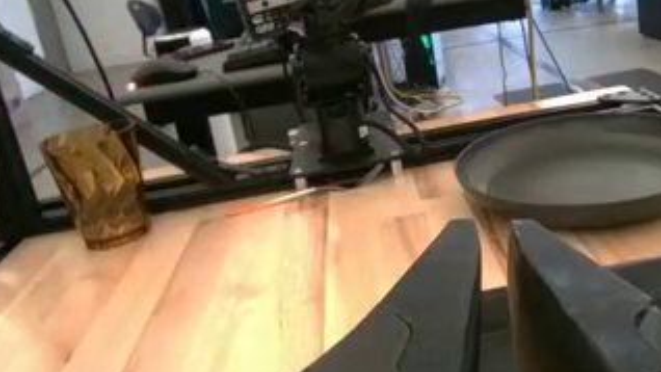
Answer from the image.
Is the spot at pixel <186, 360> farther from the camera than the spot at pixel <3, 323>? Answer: no
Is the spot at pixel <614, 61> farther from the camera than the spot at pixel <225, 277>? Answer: yes
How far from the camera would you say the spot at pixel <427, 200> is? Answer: about 658 mm
